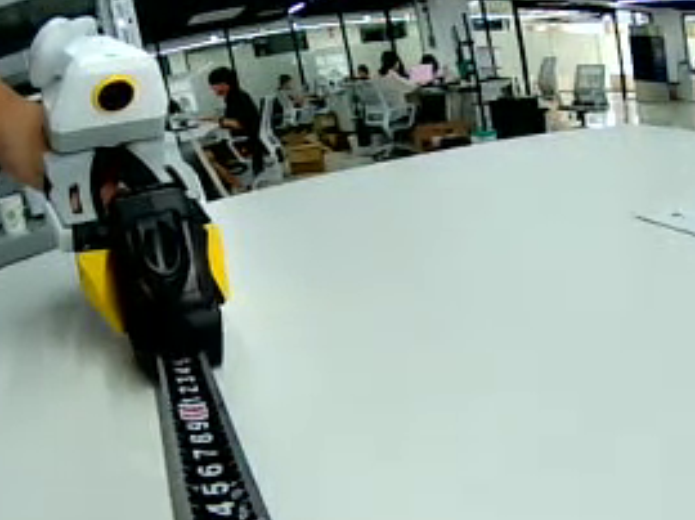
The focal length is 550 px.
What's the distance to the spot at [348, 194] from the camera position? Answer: Somewhere near 0.589 metres.
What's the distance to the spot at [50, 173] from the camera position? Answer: Somewhere near 0.298 metres.
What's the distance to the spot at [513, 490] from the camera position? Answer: Somewhere near 0.146 metres.
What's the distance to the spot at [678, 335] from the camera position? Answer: Somewhere near 0.212 metres.
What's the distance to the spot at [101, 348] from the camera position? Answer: Somewhere near 0.288 metres.
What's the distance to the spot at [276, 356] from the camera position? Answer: Somewhere near 0.250 metres.
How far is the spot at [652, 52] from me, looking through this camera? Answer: About 5.429 metres from the camera.
